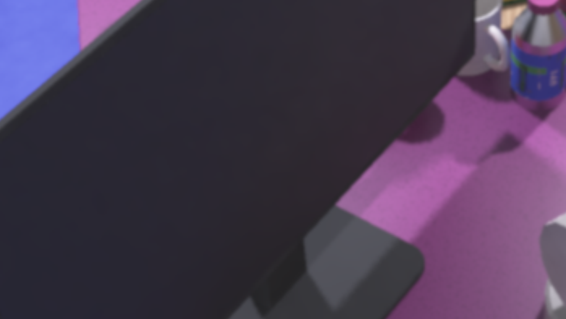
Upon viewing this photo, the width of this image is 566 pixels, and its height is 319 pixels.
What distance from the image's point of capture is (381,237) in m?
1.442

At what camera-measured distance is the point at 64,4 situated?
8.996 feet

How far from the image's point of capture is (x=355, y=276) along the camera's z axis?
1.412 m

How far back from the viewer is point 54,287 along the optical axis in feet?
3.518

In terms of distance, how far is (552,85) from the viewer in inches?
60.13
